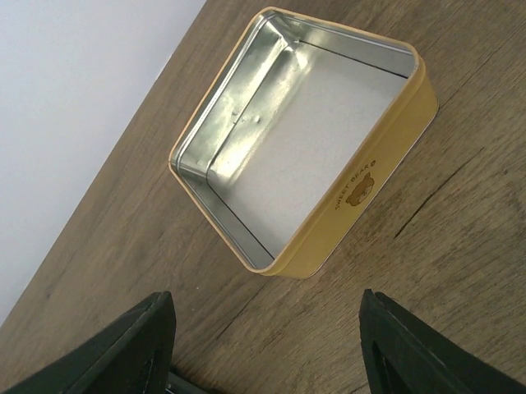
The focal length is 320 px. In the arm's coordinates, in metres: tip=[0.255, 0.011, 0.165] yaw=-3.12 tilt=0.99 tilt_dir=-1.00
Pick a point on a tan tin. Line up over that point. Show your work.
Tan tin: at (316, 106)
Where the gripper would land: (414, 315)
Gap right in the image ≈ -0.056 m
Gap up in the image ≈ 0.183 m
Image right, in the arm's axes = (cos(yaw), sin(yaw)) = (cos(-3.12), sin(-3.12)) = (-1.000, -0.022)
Image up, in the arm's axes = (-sin(yaw), cos(yaw)) = (0.022, -1.000)
Move = gap right × image right + gap up × image up = -0.056 × (-1.000, -0.022) + 0.183 × (0.022, -1.000) = (0.060, -0.182) m
New position = tip + move = (0.255, 0.011) + (0.060, -0.182) = (0.315, -0.171) m
Distance to move = √(0.060² + (-0.182)²) = 0.192 m
Lined up before moving (within 0.02 m)? 0.192 ≥ 0.02, so no
